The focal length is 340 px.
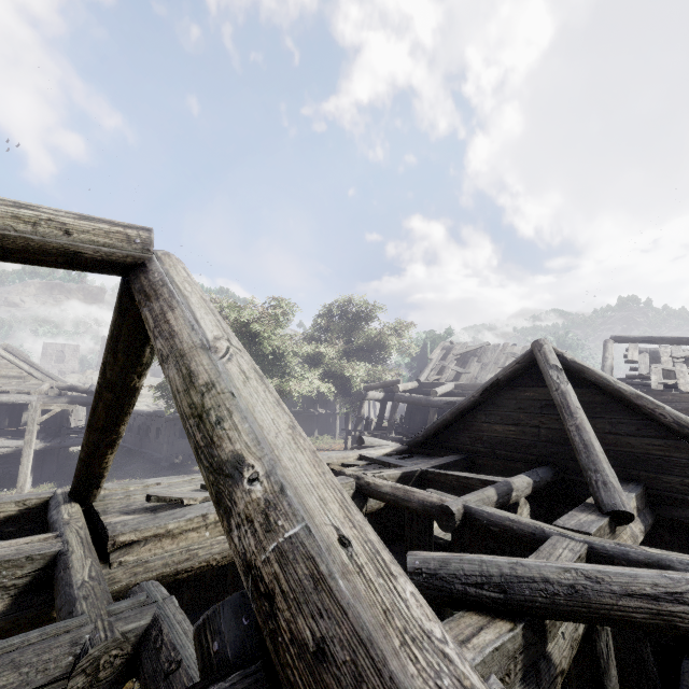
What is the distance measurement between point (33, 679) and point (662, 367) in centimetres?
2077

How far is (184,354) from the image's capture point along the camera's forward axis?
71.8 inches

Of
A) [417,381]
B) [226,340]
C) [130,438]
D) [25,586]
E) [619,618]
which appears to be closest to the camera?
[226,340]

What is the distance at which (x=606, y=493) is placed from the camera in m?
5.47

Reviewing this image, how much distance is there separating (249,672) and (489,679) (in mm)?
920

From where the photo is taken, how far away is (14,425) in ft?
75.4

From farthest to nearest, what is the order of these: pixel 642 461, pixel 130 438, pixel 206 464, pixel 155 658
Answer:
pixel 130 438, pixel 642 461, pixel 155 658, pixel 206 464

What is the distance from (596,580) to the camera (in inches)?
115

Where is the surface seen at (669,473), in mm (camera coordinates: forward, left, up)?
(7109, -6698, -2655)

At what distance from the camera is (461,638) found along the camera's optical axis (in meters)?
2.67

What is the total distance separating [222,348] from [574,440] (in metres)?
7.02

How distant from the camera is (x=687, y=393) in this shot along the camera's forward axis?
1345 cm

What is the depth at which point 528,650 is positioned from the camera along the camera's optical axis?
2.89 meters

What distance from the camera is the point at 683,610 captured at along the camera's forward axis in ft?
8.80

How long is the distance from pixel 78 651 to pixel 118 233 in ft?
10.2

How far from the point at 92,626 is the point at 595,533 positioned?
5.88 m

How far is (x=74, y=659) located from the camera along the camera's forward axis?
246cm

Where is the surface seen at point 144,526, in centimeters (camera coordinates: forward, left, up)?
(460, 267, -244)

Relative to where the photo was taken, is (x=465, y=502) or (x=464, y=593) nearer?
(x=464, y=593)

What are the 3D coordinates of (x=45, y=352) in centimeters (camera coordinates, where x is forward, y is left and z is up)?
(6969, 6043, -163)

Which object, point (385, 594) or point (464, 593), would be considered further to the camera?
point (464, 593)

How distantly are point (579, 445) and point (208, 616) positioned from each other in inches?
277

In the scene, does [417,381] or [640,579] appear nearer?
[640,579]
